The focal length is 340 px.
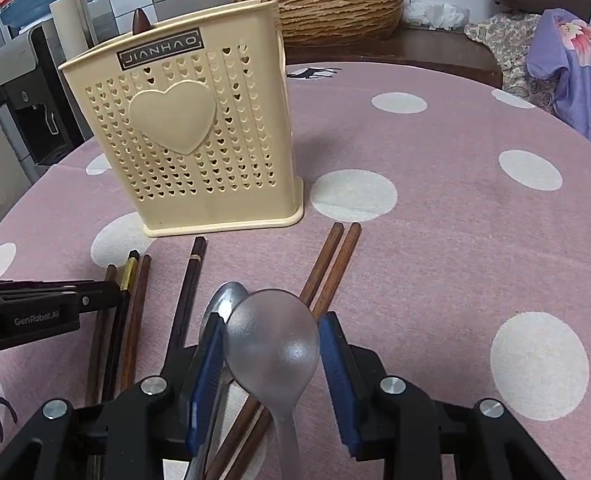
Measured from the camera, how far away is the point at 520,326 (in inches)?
6.43

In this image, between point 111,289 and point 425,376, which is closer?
point 425,376

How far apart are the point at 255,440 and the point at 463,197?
0.229 m

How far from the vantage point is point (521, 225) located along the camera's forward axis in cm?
21.9

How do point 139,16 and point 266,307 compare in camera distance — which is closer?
point 266,307

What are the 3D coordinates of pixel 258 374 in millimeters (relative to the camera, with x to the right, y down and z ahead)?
(-13, 49, 117)

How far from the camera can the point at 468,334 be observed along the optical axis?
0.168m

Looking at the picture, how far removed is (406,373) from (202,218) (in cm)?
17.9

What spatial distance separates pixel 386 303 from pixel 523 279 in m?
0.098

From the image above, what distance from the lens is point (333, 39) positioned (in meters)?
0.616

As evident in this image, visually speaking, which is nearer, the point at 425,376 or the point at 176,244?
the point at 425,376

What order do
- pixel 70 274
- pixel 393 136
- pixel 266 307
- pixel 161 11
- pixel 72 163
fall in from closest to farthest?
pixel 266 307 → pixel 70 274 → pixel 393 136 → pixel 72 163 → pixel 161 11

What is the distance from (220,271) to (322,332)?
0.125 metres

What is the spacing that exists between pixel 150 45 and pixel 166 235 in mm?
151

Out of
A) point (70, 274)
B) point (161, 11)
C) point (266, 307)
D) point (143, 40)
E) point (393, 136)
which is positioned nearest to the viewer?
point (266, 307)

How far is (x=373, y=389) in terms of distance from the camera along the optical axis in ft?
0.263

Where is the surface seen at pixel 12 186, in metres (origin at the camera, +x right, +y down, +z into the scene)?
(-0.918, -0.175, 0.804)

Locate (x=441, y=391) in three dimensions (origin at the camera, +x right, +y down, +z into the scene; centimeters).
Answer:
(7.5, 7.6, 14.8)

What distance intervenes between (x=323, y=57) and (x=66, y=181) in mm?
509

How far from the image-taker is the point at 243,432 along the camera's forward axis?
14.4cm

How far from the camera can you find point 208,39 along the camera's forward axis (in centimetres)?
15.3

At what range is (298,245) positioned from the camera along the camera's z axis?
0.770 ft

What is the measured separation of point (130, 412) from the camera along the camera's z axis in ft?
0.211
